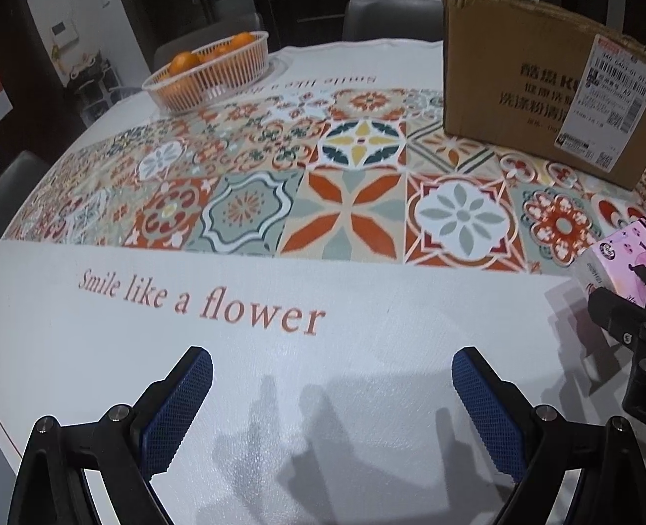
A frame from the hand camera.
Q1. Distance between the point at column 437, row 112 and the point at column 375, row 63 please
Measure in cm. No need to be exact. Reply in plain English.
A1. It's about 21 centimetres.

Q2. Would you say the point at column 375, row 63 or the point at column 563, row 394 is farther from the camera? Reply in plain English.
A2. I think the point at column 375, row 63.

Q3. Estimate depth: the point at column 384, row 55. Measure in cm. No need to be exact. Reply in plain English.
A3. I'd say 46 centimetres.

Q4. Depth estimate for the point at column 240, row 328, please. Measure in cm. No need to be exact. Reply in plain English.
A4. The camera is 19 centimetres from the point at column 240, row 328.

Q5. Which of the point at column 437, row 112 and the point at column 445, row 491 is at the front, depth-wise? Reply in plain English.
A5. Should be the point at column 445, row 491.

